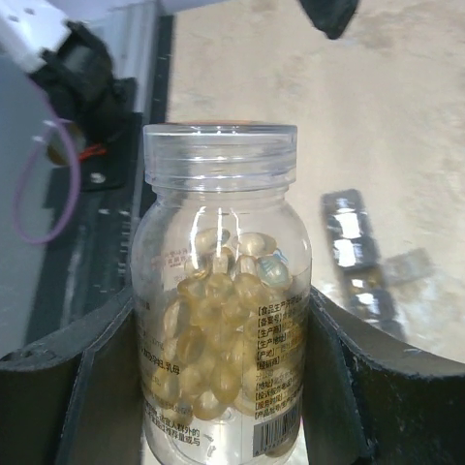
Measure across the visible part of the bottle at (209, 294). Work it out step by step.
Actual span ~ 4.4 cm
Opposite edges: (135, 294), (308, 294)
Apparent span = 308 - 135 = 173 px
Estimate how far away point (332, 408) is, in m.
0.086
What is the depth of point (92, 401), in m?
0.072
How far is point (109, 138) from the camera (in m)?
0.520
